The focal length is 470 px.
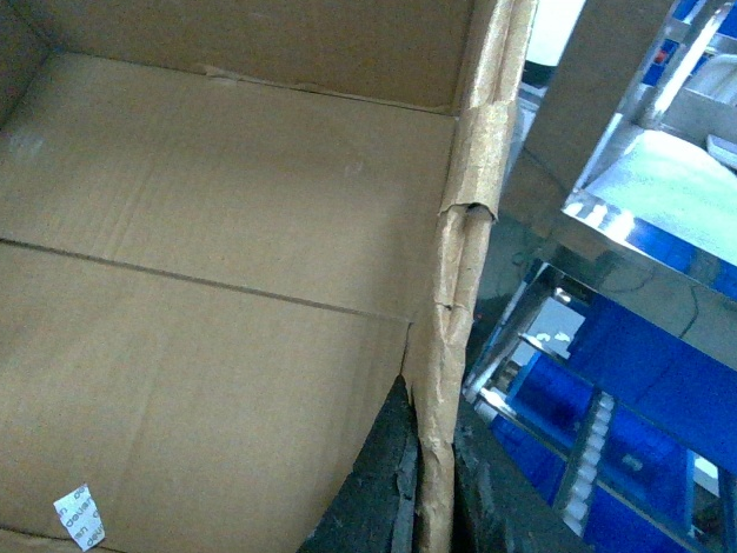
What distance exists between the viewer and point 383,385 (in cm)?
25.9

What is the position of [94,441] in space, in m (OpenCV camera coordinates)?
(-0.143, 0.087, 0.248)

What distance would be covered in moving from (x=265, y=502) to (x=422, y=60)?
0.260 m

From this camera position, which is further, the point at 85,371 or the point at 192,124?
the point at 192,124

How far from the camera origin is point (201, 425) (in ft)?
0.821

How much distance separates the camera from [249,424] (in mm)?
251

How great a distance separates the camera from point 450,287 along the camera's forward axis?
8.1 cm

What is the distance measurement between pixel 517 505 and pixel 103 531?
0.251 meters

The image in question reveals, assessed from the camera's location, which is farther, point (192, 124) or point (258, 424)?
point (192, 124)

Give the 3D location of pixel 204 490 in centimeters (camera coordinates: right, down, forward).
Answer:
(-8.3, 10.9, 24.0)

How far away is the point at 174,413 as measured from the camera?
0.253 metres

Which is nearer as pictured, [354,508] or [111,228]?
[354,508]

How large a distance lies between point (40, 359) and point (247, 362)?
0.379 ft

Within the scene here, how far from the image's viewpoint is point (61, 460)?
0.245 m

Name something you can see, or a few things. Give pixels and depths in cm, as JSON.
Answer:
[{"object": "box", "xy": [207, 262], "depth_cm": 28.9}]

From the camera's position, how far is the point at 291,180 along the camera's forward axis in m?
0.312

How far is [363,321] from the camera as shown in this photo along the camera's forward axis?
27.5cm

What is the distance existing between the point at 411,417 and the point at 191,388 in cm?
20.2
